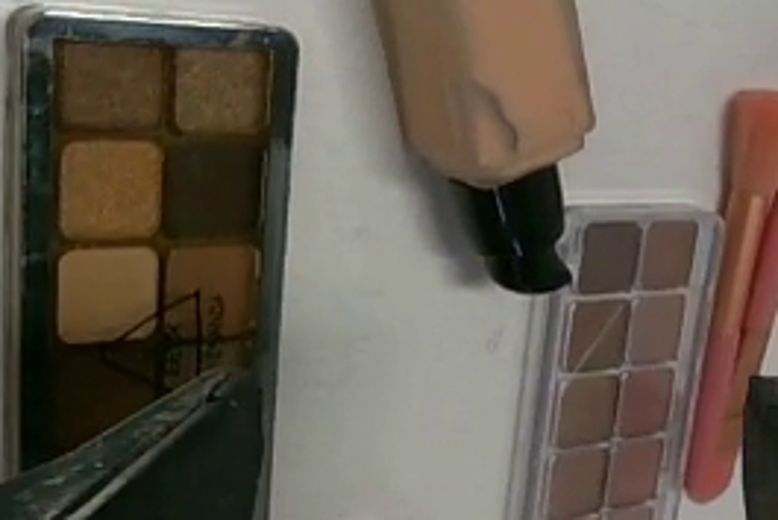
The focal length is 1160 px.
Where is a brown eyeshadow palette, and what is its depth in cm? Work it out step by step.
Position in the image: (154, 121)
Endpoints: (9, 302), (276, 319)
Size in pixels = √((276 − 9)² + (319 − 302)²) = 268 px
Real size ≈ 5.3 cm
Depth = focal length × real size / size in pixels = 1160 × 5.3 / 268 = 22.9 cm
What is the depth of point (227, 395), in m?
0.136
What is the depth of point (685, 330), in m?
0.321
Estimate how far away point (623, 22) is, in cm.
28.5
